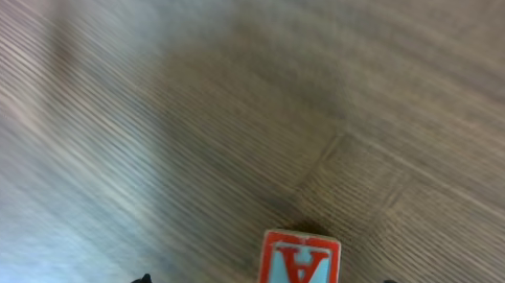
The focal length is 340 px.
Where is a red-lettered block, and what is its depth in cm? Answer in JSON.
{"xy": [300, 255], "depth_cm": 12.9}
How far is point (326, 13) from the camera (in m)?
0.17
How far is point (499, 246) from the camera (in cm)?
14.8
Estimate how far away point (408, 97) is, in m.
0.16
